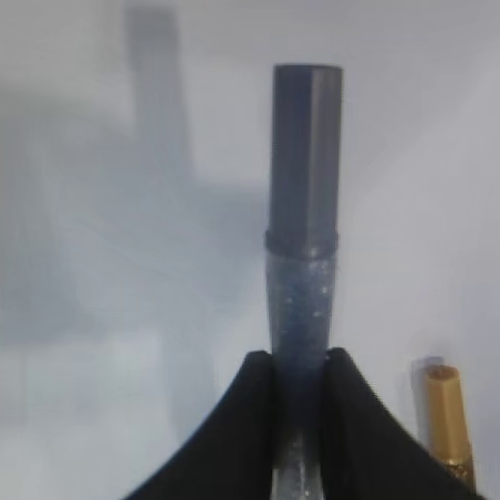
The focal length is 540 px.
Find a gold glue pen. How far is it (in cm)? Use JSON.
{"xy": [450, 447], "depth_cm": 18.7}
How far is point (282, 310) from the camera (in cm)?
10.4
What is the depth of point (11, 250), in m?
0.16
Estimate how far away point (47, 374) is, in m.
0.17
